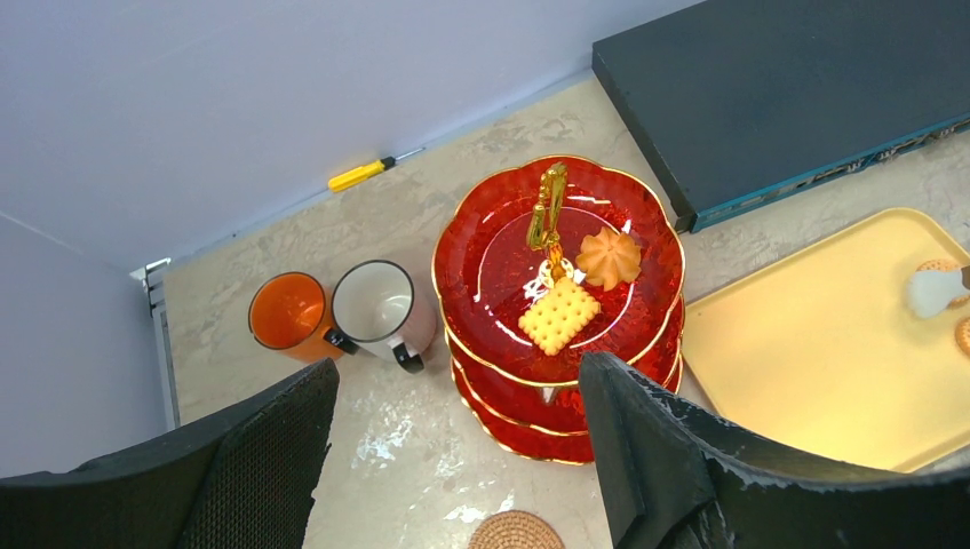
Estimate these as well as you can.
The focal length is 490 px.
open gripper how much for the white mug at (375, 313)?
~0.111 meters
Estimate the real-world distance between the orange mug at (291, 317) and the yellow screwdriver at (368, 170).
~0.231 meters
